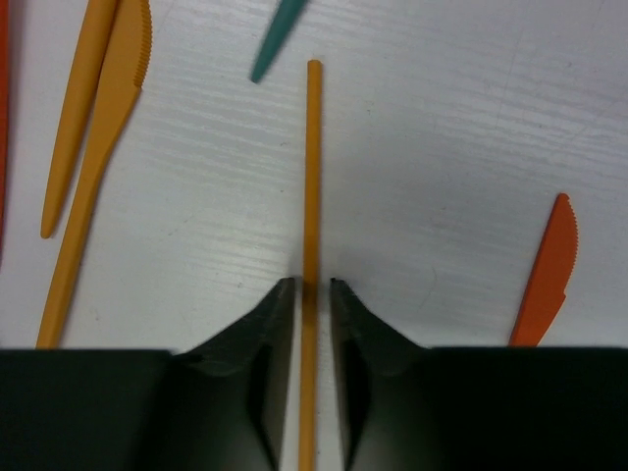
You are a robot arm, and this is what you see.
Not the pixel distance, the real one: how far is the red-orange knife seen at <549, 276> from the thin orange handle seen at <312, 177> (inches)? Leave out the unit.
4
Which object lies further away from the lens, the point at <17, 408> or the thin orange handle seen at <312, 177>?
thin orange handle seen at <312, 177>
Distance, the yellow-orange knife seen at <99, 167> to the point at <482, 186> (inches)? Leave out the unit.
5
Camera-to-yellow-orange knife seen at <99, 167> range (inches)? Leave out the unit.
6
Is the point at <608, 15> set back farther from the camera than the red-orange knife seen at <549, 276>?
No
